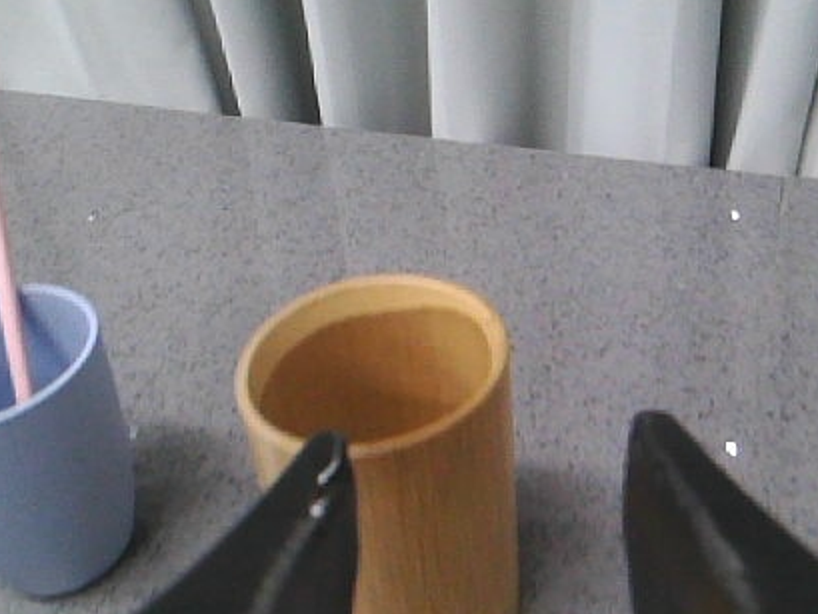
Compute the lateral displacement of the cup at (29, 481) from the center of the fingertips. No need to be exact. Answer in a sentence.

Taken left-right from the claw, the cup at (29, 481) is located 0.15 m to the left.

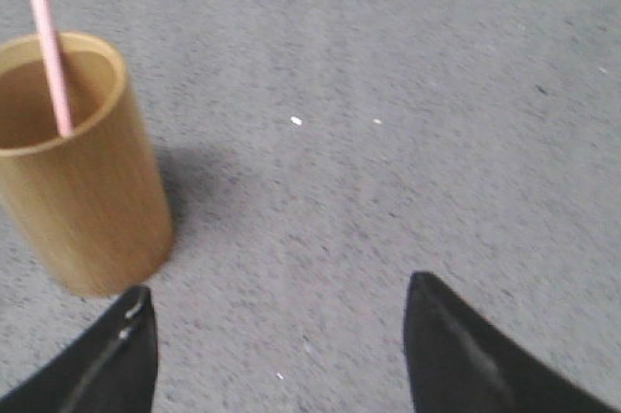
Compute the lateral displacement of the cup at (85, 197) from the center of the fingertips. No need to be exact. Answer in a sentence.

Taken left-right from the claw, the cup at (85, 197) is located 0.09 m to the left.

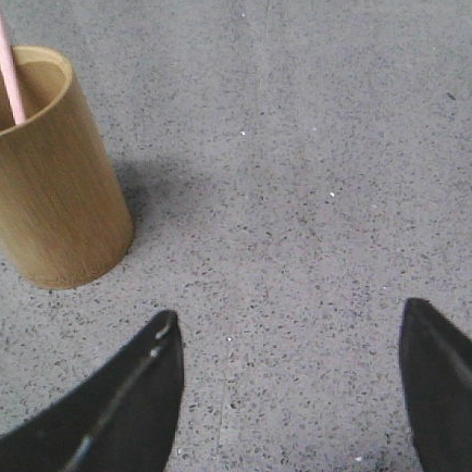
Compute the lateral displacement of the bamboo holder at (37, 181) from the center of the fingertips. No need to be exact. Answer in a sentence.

Taken left-right from the claw, the bamboo holder at (37, 181) is located 0.13 m to the left.

